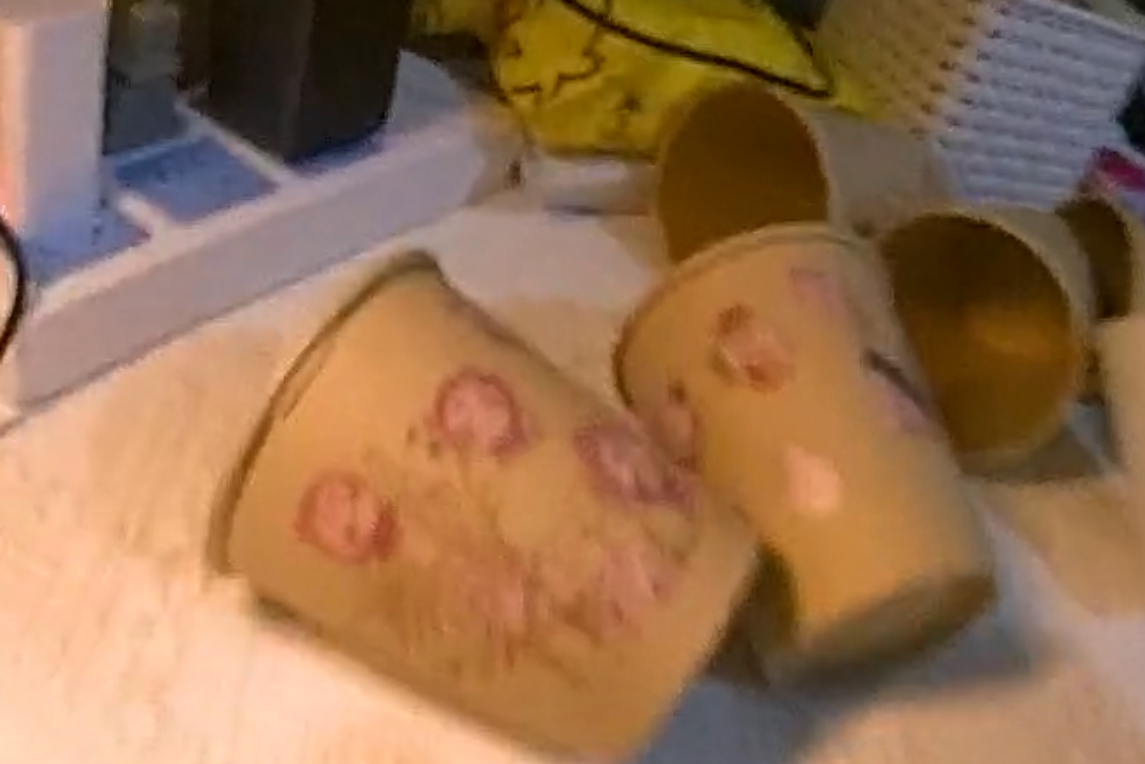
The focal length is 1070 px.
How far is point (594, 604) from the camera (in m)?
0.17
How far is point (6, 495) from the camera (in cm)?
20.7
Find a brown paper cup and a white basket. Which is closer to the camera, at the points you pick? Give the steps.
Brown paper cup: pixel (430, 493), depth ≈ 16.8 cm
White basket: pixel (1020, 84), depth ≈ 33.4 cm
Depths: 16.8 < 33.4
Closer to the camera: brown paper cup
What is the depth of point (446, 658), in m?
0.18
